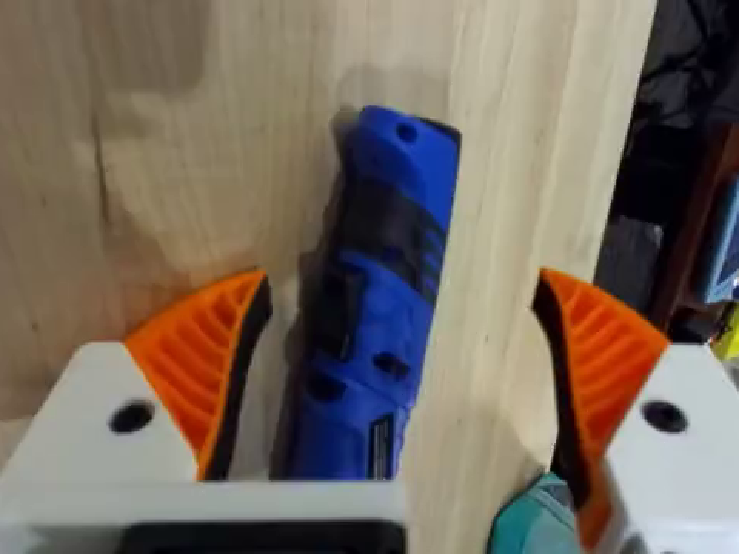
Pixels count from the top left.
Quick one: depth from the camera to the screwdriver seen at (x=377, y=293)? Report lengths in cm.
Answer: 19.1 centimeters.
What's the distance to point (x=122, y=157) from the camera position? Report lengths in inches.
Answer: 6.2 inches.
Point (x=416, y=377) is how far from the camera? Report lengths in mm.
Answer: 217 millimeters.
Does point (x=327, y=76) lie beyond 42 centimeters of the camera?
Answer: No.
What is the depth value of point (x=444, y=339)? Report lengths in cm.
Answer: 29.7 centimeters.
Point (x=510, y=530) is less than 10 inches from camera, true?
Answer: No.
